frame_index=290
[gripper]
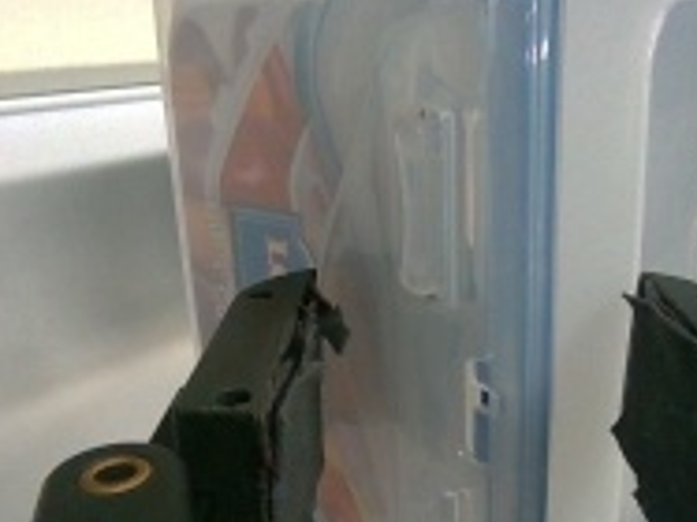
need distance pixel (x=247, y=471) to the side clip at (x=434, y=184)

4.0cm

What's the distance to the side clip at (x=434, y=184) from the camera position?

9.5cm

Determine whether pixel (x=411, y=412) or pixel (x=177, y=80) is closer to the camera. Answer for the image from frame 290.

pixel (x=411, y=412)

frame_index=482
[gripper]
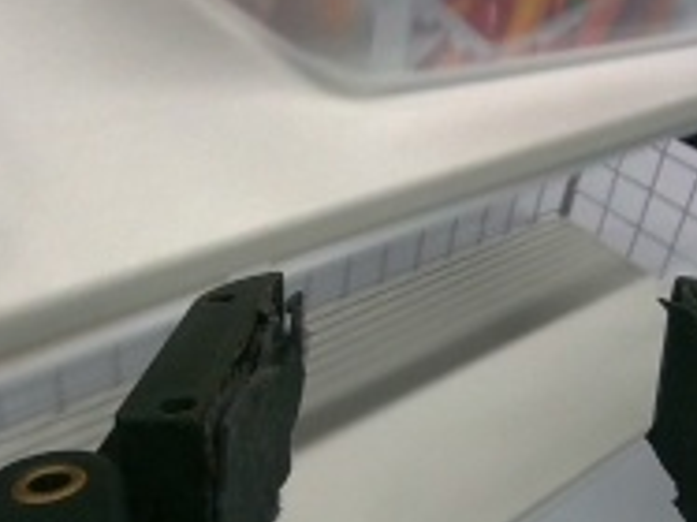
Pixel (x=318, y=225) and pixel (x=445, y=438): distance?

21.6cm

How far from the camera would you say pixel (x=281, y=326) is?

9.9cm

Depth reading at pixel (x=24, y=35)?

21.8cm

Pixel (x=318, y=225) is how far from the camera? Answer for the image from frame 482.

16.5cm

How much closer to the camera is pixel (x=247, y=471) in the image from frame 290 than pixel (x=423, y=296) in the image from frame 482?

36.1cm

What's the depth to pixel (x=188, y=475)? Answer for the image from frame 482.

7.3cm

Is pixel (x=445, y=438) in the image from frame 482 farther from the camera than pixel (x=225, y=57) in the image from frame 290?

yes

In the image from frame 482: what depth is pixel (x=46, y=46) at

21.3cm

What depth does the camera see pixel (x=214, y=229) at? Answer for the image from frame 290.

14.9cm

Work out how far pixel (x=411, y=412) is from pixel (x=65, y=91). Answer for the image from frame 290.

16.4cm

